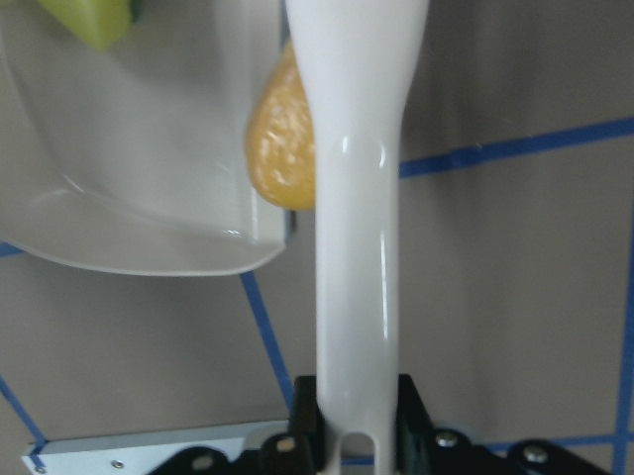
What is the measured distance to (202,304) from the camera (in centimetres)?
31.9

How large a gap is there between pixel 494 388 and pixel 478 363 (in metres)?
0.027

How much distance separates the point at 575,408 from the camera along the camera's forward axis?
33.1cm

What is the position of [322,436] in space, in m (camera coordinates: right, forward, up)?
(0.000, 0.128, -0.057)

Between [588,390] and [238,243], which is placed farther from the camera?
[588,390]

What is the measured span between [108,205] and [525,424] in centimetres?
33.3

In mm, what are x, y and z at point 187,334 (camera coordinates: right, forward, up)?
(-98, 333, -73)

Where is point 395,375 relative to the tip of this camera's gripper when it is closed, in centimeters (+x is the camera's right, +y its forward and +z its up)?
(1.0, -3.1, 2.0)

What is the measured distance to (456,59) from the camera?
0.233 m

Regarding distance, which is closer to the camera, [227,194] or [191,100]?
[191,100]

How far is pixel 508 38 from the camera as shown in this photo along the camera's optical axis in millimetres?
226

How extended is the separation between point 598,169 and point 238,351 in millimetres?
261

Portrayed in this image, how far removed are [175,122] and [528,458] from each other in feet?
0.765

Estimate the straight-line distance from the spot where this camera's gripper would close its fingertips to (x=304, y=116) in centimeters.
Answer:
11.4

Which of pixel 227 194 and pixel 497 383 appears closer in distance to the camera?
pixel 227 194

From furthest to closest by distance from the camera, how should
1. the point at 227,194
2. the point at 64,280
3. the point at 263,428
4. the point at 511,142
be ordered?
the point at 263,428
the point at 64,280
the point at 227,194
the point at 511,142

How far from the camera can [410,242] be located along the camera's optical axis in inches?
11.14

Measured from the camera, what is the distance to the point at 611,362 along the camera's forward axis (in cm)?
30.9

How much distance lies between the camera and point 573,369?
315mm

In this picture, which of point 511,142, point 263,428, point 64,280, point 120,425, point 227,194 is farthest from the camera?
point 120,425

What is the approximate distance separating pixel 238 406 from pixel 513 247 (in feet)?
0.783

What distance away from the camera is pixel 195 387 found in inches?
14.06

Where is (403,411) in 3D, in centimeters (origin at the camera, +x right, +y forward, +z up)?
(2.3, 13.3, -5.2)

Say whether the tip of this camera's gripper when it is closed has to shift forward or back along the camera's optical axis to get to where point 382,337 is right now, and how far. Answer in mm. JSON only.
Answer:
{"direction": "back", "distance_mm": 35}

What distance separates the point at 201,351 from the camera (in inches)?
13.36

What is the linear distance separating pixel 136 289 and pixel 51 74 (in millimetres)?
145

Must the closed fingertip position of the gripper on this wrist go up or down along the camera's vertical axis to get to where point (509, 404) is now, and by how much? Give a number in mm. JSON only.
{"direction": "down", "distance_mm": 65}
